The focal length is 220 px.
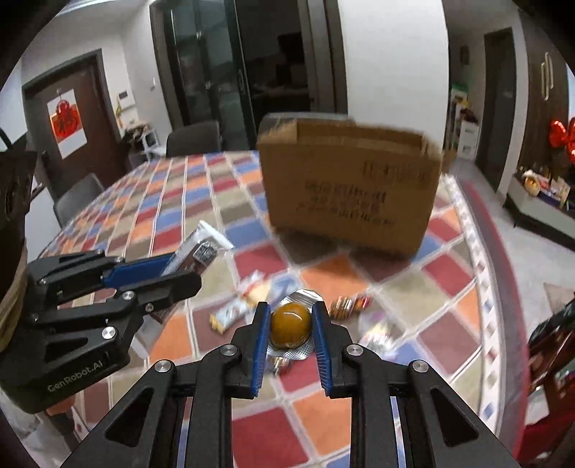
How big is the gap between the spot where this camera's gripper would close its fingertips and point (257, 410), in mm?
131

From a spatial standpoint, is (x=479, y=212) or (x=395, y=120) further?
(x=395, y=120)

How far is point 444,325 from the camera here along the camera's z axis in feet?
0.669

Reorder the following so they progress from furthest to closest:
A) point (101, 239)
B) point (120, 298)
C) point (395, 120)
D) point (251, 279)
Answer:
1. point (395, 120)
2. point (101, 239)
3. point (251, 279)
4. point (120, 298)

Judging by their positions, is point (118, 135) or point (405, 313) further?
point (118, 135)

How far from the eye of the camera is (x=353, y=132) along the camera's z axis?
0.329 metres

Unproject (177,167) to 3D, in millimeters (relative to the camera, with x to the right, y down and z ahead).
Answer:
(-432, -304, 724)

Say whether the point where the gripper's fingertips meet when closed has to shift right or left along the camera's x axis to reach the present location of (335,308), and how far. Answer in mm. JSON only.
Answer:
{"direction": "right", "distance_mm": 47}

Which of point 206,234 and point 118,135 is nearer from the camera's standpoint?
point 206,234

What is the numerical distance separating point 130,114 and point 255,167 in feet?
7.104

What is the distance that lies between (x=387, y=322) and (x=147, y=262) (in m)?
0.235

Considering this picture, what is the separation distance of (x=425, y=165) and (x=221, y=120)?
71.31 inches

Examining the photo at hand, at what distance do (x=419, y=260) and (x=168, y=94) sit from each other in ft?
7.170

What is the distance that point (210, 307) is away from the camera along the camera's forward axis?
0.873 feet

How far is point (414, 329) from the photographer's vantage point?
21.0 centimetres

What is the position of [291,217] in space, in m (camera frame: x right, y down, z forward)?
(0.001, -0.045, 0.324)

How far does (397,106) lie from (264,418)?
1.386 meters

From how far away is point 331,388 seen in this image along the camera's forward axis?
62 mm

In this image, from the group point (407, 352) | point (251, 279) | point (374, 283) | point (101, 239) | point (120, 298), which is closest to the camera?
point (120, 298)

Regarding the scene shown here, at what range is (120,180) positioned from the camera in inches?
32.35

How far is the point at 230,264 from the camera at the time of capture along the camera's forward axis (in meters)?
0.319

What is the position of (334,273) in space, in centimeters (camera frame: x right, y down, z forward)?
(5.7, 3.4, 28.6)

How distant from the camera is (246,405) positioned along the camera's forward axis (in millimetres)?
174

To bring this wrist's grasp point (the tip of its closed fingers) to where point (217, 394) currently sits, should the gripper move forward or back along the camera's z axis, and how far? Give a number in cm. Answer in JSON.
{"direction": "back", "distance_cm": 7.5}

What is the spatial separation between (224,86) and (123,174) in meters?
1.393

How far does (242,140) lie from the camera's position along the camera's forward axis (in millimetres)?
1641

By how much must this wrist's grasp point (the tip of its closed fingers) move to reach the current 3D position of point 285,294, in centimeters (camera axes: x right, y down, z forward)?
(-0.7, 2.0, 13.6)
